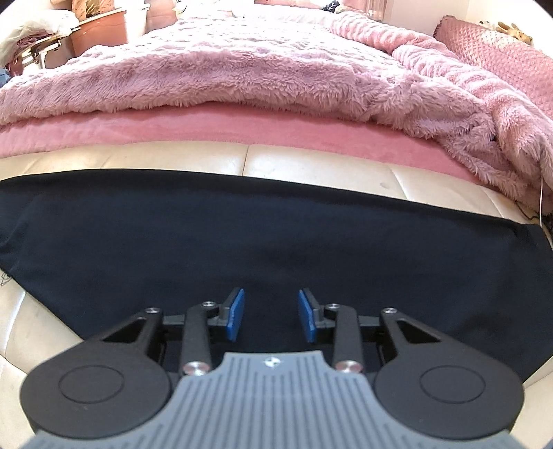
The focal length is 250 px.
Point (x=215, y=245) sits 8 inches from the camera.
Point (x=200, y=133) sits 13 inches from the camera.
Point (x=148, y=387) sits 2 inches from the camera.
Point (x=217, y=140) sits 13 inches from the camera.
Point (x=309, y=16) sits 58 inches from the camera.
Point (x=397, y=160) sits 13 inches from the camera.
The segment joining point (x=279, y=78) and point (x=217, y=140) has a length of 5 inches.
Going straight from point (x=397, y=160) to point (x=148, y=387) covers 15 inches.
